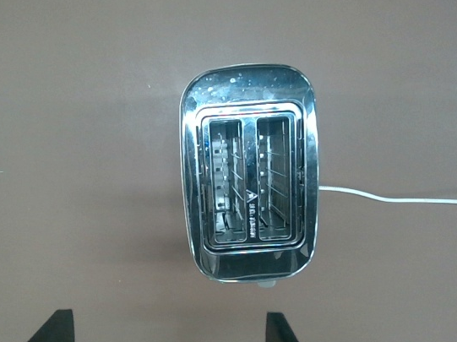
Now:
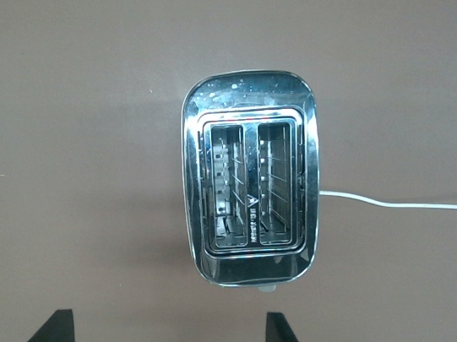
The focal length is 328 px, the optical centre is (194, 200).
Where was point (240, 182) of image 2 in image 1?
[239, 178]
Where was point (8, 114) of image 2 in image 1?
[5, 110]
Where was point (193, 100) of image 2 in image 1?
[191, 95]
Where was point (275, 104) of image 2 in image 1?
[274, 98]
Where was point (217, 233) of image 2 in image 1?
[216, 229]
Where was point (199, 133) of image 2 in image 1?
[198, 127]
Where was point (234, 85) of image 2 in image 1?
[232, 79]
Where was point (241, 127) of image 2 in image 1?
[239, 121]
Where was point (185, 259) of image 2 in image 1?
[184, 255]
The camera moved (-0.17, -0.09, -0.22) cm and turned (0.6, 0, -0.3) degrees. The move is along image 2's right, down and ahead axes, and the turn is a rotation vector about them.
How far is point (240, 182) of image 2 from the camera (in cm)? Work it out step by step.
Match in image 1: (239, 178)
Lens distortion: small
Without the rotation = (239, 178) rotated by (-0.6, 0, 0.3) degrees = (239, 182)
Parallax in x = 239 − 240 = -1 px, too small to triangulate
Estimated depth ≈ 38.2 cm
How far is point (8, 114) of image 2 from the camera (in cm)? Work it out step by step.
Match in image 1: (5, 110)
Lens distortion: small
Without the rotation = (5, 110) rotated by (-0.6, 0, 0.3) degrees = (6, 113)
Parallax in x = 6 − 8 = -2 px, too small to triangulate
Estimated depth ≈ 54.2 cm
